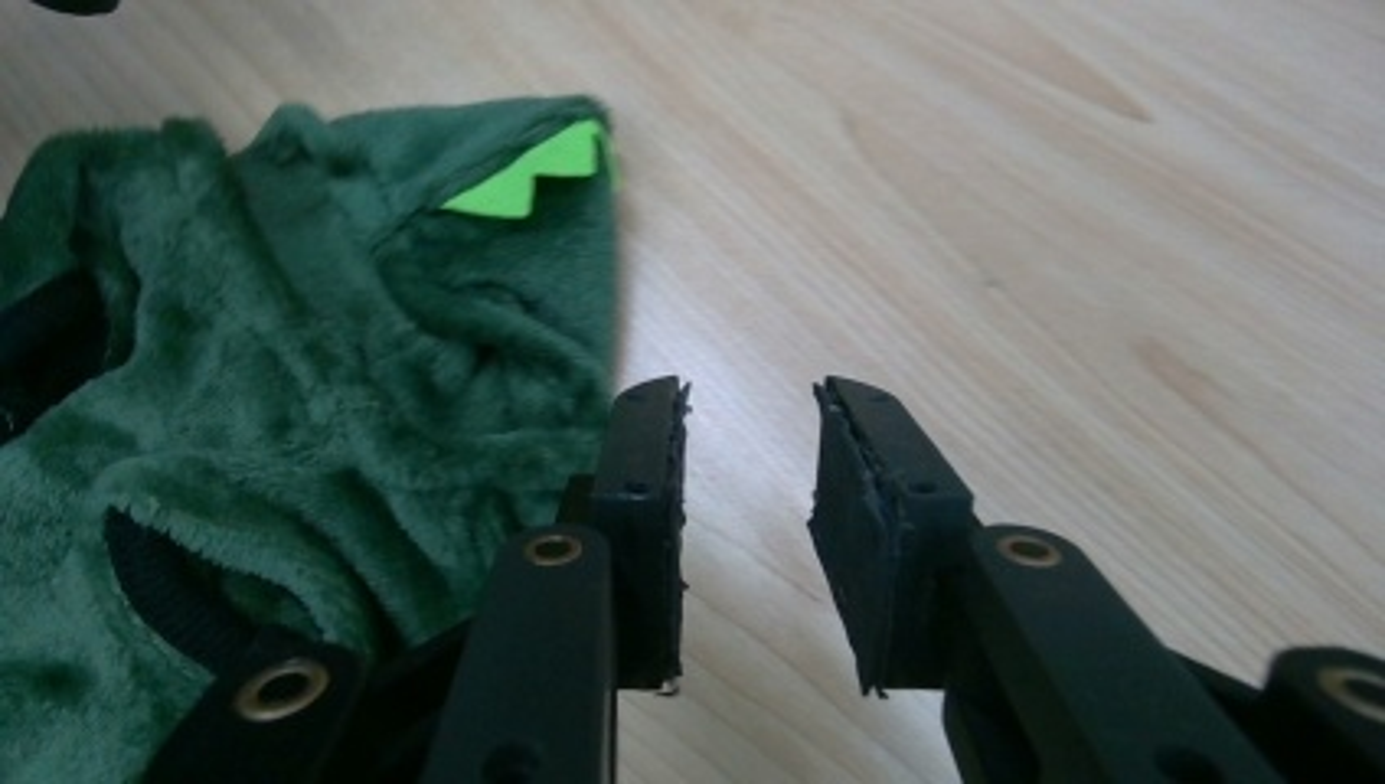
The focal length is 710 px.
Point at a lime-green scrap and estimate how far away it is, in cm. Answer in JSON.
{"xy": [563, 155], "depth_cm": 16.1}
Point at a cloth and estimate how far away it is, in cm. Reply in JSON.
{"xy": [334, 416], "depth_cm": 15.0}
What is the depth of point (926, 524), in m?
0.073
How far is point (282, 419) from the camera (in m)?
0.151
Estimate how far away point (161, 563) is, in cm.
13.5
